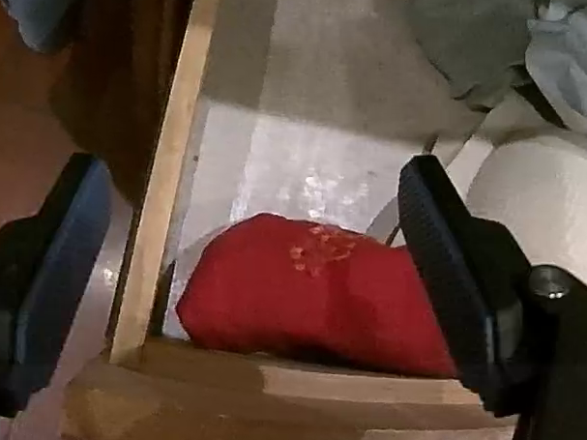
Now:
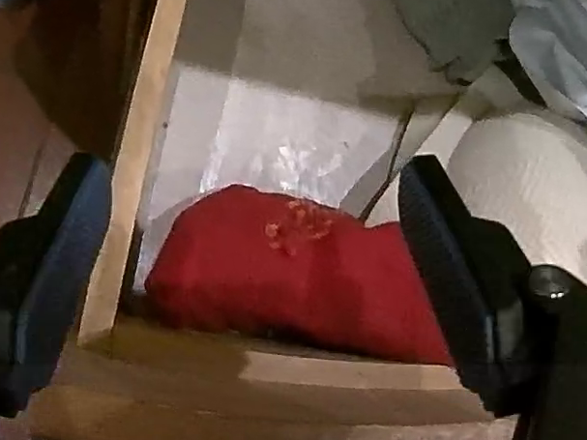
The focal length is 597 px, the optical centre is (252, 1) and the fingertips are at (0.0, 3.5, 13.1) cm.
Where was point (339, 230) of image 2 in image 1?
[361, 252]
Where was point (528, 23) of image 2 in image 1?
[544, 47]
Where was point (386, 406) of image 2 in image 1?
[405, 415]
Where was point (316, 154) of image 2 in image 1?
[343, 183]
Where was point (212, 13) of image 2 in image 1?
[237, 50]
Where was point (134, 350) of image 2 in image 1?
[163, 367]
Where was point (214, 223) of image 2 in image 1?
[241, 249]
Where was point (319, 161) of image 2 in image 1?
[346, 189]
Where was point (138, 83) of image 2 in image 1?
[166, 118]
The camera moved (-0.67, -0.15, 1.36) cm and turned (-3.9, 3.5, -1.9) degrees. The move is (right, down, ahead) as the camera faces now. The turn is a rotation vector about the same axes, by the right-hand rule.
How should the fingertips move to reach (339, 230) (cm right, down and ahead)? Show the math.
In image 1: (361, 252)
Lens distortion: too large to triangulate
Depth ≈ 21.2 cm
Right of the camera ≈ 3.3 cm
Down from the camera ≈ 8.7 cm
Offset = (right, down, depth) − fingertips = (3.3, 8.7, 21.2) − (0.0, 3.5, 13.1) = (3.3, 5.2, 8.1) cm
Is that point where the fingertips would close? no
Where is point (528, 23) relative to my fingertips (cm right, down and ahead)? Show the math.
In image 1: (544, 47)
Lens distortion: too large to triangulate
Depth ≈ 28.1 cm
Right of the camera ≈ 14.1 cm
Down from the camera ≈ 1.1 cm
Offset = (right, down, depth) − fingertips = (14.1, 1.1, 28.1) − (0.0, 3.5, 13.1) = (14.1, -2.4, 15.0) cm
Is that point where the fingertips would close? no
